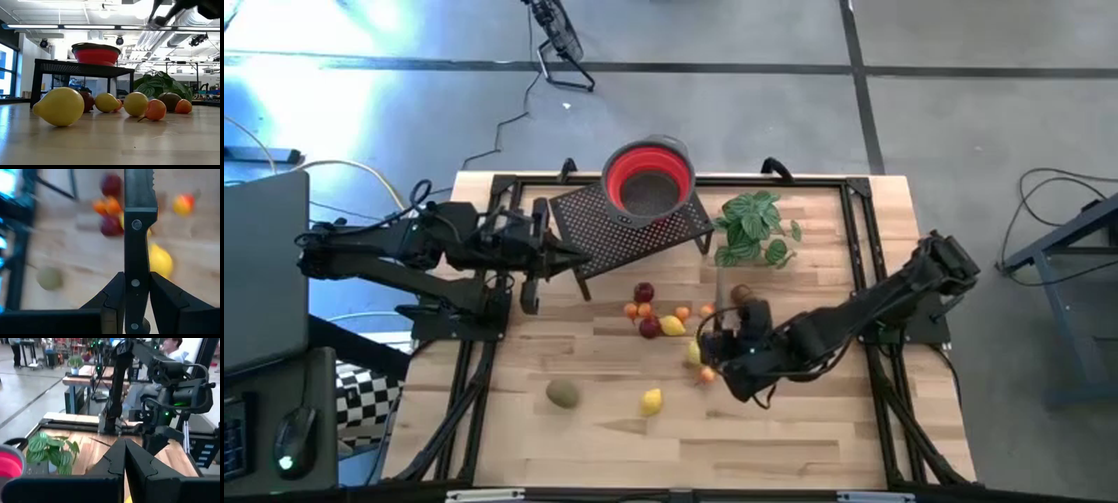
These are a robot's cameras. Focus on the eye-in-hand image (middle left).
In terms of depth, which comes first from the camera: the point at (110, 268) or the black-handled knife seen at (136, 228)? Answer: black-handled knife seen at (136, 228)
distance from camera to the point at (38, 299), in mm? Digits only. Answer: 489
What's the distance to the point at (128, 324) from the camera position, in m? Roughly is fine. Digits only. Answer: 0.11
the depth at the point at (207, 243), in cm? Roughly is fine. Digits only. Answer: 22
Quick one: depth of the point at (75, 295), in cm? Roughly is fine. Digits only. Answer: 39
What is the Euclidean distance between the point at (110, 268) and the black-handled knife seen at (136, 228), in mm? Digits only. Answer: 249
